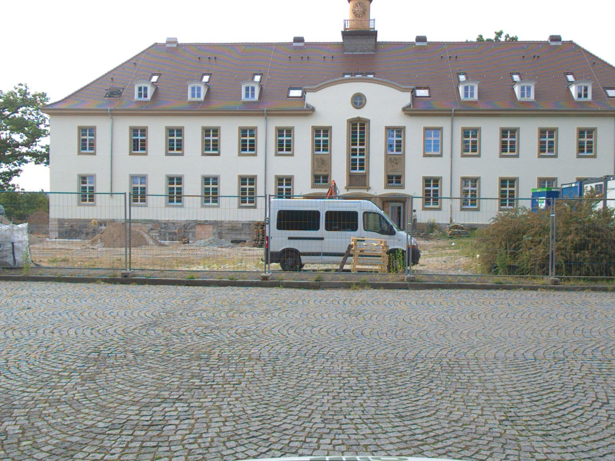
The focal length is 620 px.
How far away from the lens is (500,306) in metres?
10.7

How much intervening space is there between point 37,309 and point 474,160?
42332mm

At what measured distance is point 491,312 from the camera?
10.1 meters

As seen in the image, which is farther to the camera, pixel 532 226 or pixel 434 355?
pixel 532 226

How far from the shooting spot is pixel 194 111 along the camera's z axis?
163ft

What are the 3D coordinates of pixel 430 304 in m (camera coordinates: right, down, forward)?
(2.22, 1.28, 11.16)

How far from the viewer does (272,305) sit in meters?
10.9

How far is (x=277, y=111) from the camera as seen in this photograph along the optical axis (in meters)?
49.0

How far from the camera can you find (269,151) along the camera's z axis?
4967 centimetres

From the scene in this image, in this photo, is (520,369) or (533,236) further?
(533,236)

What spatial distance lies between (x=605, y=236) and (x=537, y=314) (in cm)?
721

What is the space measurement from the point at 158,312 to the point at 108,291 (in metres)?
3.81

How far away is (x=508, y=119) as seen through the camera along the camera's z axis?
4806 centimetres

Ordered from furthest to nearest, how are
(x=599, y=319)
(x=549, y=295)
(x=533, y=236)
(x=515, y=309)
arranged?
(x=533, y=236) > (x=549, y=295) > (x=515, y=309) > (x=599, y=319)

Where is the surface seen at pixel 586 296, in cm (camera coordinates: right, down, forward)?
(585, 132, 1285)

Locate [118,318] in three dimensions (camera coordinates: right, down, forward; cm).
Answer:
(-281, 125, 932)

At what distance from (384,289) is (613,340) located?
7.12m

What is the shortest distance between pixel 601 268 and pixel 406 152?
34.0 m

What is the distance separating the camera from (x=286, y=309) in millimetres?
10231

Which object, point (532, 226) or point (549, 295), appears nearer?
point (549, 295)

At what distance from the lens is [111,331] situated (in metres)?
8.17

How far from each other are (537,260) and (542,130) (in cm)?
3547

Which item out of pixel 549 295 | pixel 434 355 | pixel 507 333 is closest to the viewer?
pixel 434 355
